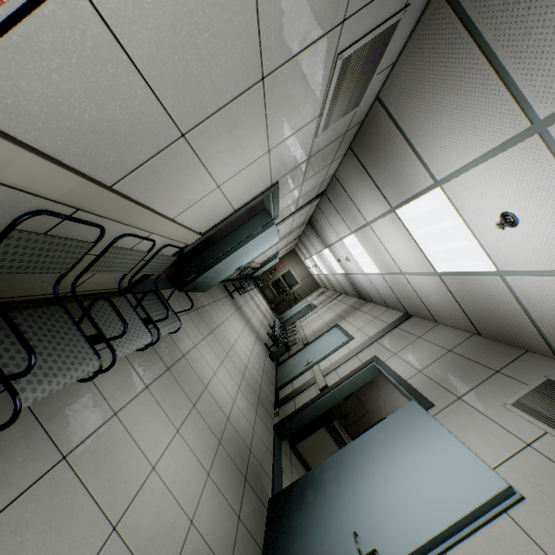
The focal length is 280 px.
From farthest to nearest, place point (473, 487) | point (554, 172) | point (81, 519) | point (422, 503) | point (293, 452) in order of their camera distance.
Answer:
point (293, 452)
point (422, 503)
point (473, 487)
point (554, 172)
point (81, 519)

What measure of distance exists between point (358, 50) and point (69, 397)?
2860 mm

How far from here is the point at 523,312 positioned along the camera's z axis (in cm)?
261

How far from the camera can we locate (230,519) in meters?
2.48

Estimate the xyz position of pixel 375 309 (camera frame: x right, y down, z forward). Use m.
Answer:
(2.53, 0.82, 7.19)

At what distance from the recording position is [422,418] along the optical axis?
9.20 ft

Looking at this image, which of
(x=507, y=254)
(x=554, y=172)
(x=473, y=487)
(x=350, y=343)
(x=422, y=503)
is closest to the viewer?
(x=554, y=172)

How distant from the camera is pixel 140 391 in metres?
2.48

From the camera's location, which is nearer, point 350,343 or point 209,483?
point 209,483

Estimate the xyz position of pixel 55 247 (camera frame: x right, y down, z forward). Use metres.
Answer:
(-1.11, -0.15, 1.39)

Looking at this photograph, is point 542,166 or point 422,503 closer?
point 542,166

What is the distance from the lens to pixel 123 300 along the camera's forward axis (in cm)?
224

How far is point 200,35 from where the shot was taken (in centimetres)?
97

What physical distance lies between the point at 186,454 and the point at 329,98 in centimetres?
316

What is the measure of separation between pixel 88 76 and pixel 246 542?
343cm

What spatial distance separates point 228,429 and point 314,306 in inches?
379

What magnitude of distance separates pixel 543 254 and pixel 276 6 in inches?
92.7

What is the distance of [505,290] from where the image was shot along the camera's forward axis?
264cm

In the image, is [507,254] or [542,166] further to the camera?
[507,254]

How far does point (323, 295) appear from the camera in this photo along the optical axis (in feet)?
46.6

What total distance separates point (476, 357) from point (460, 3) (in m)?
3.33

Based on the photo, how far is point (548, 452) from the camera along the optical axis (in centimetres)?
200

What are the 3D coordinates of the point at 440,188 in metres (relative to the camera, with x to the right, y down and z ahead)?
(1.52, -0.83, 2.58)
